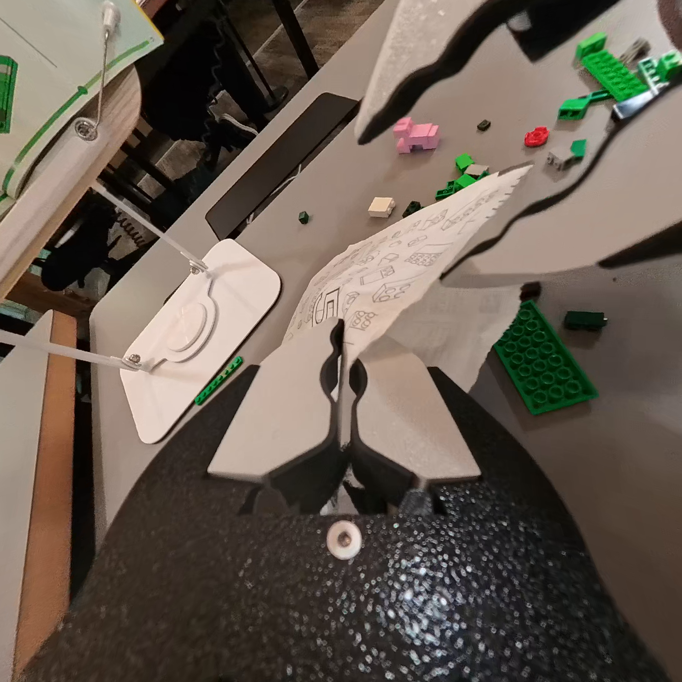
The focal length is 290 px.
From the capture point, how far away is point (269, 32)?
2936 millimetres

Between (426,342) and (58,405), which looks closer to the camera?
(426,342)

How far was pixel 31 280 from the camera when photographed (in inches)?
78.94

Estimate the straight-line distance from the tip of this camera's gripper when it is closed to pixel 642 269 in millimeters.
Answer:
175

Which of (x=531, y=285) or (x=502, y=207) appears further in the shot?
(x=502, y=207)

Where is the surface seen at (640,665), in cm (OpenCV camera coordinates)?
(4.2, 4.6, 4.0)

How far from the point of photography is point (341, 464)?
17.6 centimetres

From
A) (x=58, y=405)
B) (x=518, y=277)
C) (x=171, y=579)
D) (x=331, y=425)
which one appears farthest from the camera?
(x=58, y=405)

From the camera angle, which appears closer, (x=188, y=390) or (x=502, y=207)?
(x=502, y=207)

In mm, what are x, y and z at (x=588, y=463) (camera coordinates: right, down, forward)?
(123, 61, 143)

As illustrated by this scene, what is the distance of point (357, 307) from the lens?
0.121m

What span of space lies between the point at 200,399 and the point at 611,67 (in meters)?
0.439

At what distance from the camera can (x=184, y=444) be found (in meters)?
0.070

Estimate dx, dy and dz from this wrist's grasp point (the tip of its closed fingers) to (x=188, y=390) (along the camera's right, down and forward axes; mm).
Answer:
(-160, 61, 154)

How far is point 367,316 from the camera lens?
11.2cm

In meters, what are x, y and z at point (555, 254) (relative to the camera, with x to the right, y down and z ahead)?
(0.066, -0.026, 0.087)

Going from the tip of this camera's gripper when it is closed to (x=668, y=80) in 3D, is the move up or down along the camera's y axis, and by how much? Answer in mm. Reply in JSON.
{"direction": "up", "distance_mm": 167}

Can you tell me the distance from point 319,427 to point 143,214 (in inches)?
135.27

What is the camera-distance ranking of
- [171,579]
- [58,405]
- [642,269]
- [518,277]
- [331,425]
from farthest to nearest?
[58,405] → [642,269] → [518,277] → [331,425] → [171,579]

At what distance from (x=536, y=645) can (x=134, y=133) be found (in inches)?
167.95

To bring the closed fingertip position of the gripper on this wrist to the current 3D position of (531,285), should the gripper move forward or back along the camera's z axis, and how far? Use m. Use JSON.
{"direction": "forward", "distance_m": 0.035}

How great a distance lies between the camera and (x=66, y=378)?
1.265 ft

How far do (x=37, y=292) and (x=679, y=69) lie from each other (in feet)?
9.928

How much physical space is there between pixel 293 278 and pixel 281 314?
1.62 inches

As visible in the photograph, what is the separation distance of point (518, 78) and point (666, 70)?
0.106 m

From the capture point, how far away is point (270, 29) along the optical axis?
2946 mm

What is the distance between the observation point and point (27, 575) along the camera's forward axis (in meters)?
0.234
